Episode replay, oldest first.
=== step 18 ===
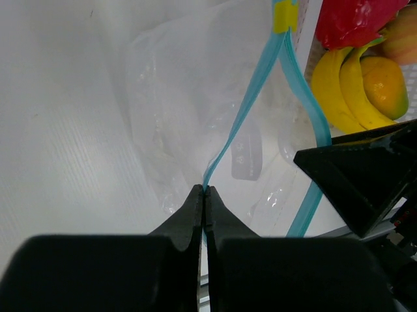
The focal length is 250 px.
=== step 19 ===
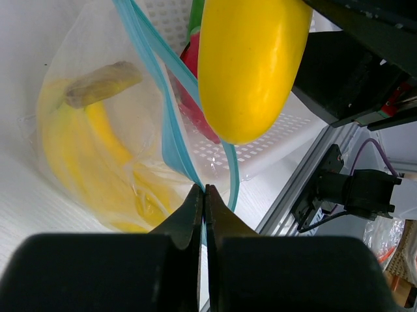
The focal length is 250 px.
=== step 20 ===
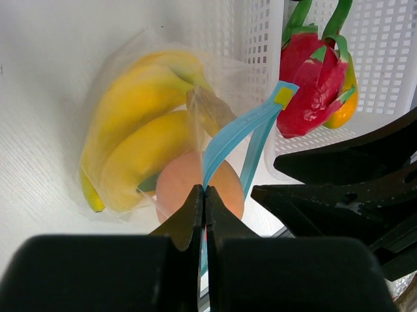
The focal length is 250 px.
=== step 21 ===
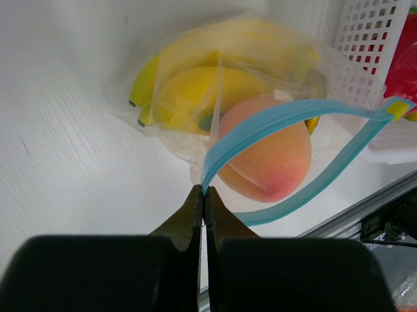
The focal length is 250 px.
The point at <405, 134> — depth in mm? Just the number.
333

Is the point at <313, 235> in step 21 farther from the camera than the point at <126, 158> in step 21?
Yes

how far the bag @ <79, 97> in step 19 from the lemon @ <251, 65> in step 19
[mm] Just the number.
212

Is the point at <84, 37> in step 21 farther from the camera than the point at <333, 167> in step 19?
No

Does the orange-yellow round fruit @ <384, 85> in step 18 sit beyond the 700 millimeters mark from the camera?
No

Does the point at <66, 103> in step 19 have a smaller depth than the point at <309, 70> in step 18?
Yes

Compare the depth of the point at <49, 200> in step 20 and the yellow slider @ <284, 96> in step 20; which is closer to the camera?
yellow slider @ <284, 96> in step 20

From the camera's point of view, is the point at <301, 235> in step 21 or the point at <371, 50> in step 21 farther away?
point at <301, 235> in step 21

